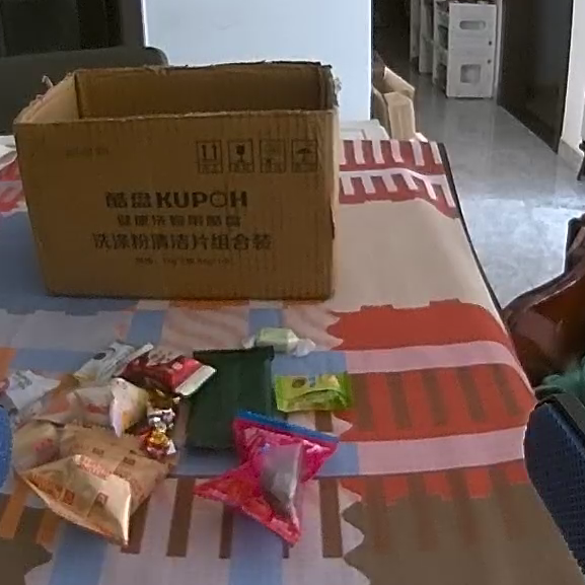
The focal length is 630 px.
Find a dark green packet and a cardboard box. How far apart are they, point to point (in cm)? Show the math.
Dark green packet: at (239, 383), depth ≈ 37.3 cm
Cardboard box: at (166, 183), depth ≈ 43.1 cm
Gap in the image plane ≈ 13.6 cm
Depth gap = 43.1 - 37.3 = 5.8 cm
Straight-line distance = sqrt(gap in the image plane^2 + depth gap^2) = sqrt(13.6^2 + 5.8^2) = 14.8 cm
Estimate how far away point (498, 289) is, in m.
1.779
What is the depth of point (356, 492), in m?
0.304
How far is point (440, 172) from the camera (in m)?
0.716
